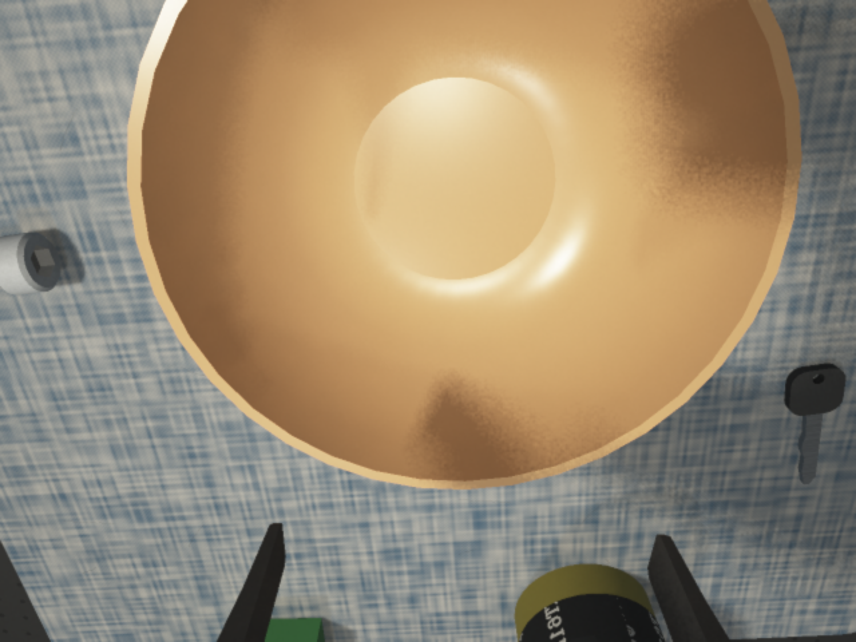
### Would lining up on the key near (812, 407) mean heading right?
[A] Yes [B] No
A

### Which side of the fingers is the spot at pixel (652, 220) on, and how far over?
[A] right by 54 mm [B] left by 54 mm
A

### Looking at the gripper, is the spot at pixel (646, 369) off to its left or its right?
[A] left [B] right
B

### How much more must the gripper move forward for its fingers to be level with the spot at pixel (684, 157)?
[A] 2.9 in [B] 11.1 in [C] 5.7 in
A

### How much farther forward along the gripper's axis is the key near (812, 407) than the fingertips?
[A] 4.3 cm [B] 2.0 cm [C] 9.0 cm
C

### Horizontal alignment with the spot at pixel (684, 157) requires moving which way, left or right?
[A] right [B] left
A

